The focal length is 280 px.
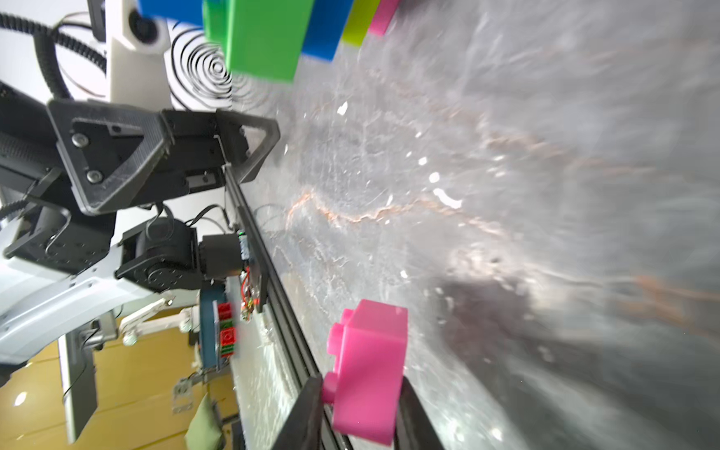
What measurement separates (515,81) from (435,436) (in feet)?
0.31

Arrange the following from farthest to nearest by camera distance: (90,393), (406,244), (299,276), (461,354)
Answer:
1. (90,393)
2. (299,276)
3. (406,244)
4. (461,354)

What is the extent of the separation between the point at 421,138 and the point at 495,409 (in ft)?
0.32

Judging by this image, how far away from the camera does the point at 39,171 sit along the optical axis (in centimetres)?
22.6

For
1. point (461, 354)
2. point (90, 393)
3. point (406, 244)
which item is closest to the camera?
point (461, 354)

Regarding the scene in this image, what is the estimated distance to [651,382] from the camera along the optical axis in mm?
61

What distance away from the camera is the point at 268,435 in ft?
1.27

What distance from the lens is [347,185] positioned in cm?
17.4

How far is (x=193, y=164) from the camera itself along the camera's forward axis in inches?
9.87

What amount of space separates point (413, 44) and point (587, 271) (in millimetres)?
102

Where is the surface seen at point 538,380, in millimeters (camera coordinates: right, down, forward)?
(53, 43, 82)

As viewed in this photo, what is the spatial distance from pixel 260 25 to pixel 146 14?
3.1 centimetres

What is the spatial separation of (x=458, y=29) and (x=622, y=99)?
5.8cm

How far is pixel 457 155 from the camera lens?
0.339 feet

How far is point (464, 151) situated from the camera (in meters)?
0.10

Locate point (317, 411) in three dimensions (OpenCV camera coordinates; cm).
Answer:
(-1.2, 5.0, 7.8)

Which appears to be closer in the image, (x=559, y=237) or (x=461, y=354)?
(x=559, y=237)

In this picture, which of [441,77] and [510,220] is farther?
[441,77]

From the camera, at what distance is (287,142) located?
0.876 ft

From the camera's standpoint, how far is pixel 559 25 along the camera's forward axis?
0.07m

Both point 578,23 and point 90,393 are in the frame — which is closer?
point 578,23

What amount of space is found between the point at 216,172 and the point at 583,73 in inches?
11.26

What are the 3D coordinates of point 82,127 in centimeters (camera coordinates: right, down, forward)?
(-16.8, -5.5, 16.8)
